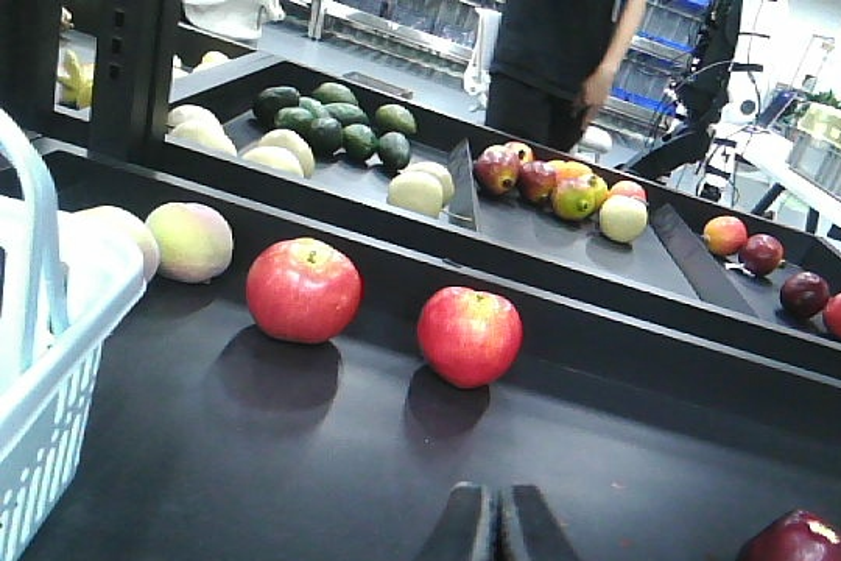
Which half of the photo, left or right, would you crop off to keep the handle?
right

If the two vertical halves of the frame changed places, would the handle be found to the right of the centre line?
yes

